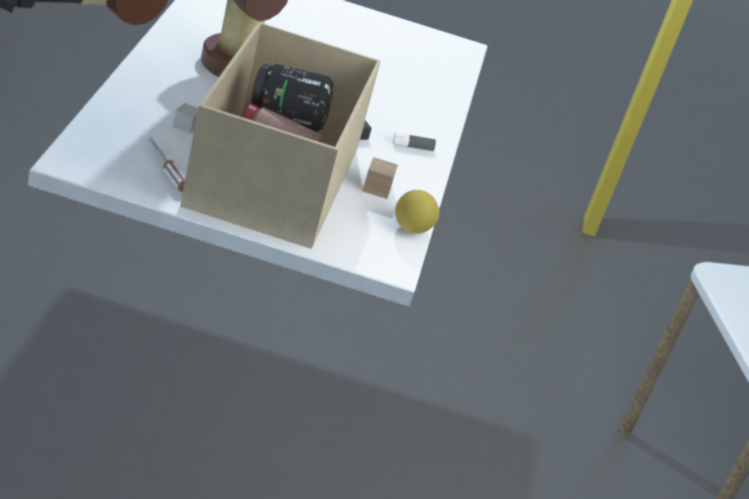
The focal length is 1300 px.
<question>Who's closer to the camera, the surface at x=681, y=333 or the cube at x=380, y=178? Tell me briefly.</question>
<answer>The cube at x=380, y=178 is nearer the lens.</answer>
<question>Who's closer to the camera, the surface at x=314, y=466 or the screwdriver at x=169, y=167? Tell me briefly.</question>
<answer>The screwdriver at x=169, y=167 is nearer the lens.</answer>
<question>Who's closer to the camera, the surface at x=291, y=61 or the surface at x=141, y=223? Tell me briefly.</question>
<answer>The surface at x=291, y=61 is nearer the lens.</answer>
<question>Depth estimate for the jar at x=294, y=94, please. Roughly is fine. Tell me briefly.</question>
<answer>190 centimeters.</answer>
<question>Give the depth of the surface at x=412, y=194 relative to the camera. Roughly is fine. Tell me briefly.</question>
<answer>About 192 centimeters.</answer>
